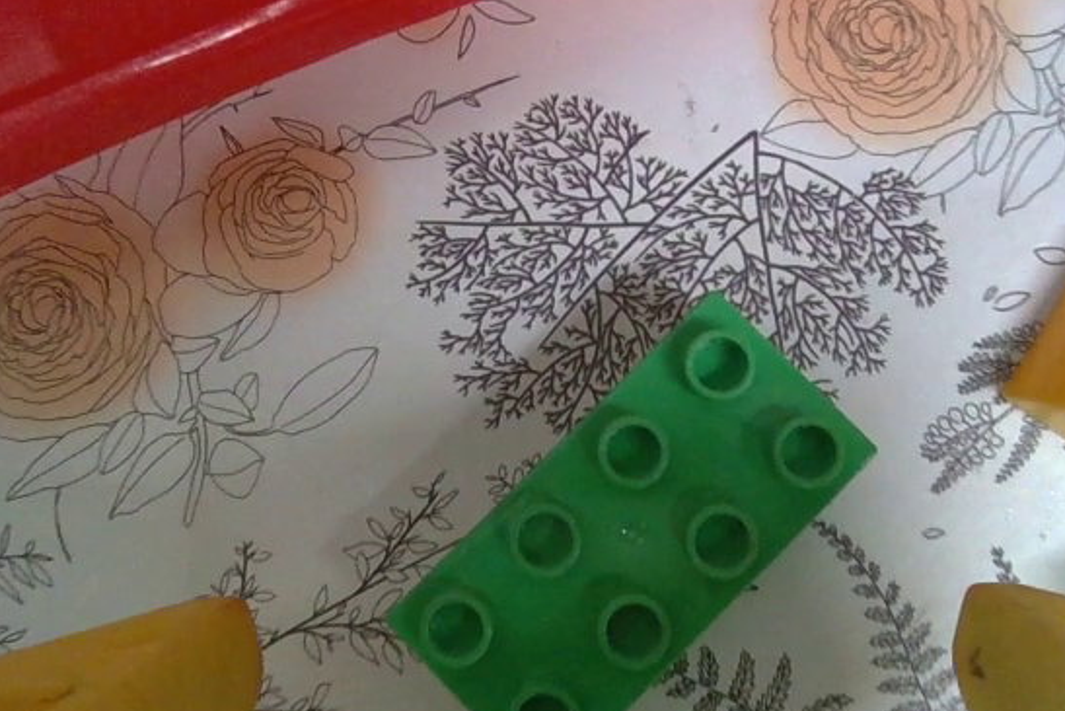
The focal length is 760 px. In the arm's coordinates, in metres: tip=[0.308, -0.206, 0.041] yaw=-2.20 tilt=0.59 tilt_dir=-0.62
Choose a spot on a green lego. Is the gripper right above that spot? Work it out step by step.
Green lego: pixel (551, 618)
Where the gripper would land: (605, 621)
Offset right in the picture ~ -0.007 m
Offset up in the picture ~ 0.000 m
Picture right, in the arm's axes = (cos(yaw), sin(yaw)) = (cos(-2.20), sin(-2.20)) = (-0.589, -0.808)
Picture up, in the arm's axes = (-sin(yaw), cos(yaw)) = (0.808, -0.589)
Move = offset right * picture right + offset up * picture up = -0.007 * (-0.589, -0.808) + 0.000 * (0.808, -0.589) = (0.004, 0.006) m
Target = tip + move = (0.308, -0.206) + (0.004, 0.006) = (0.312, -0.200) m
Length of the move = sqrt(0.004**2 + 0.006**2) = 0.007 m
Lined up (within 0.02 m)? 0.007 < 0.02, so yes
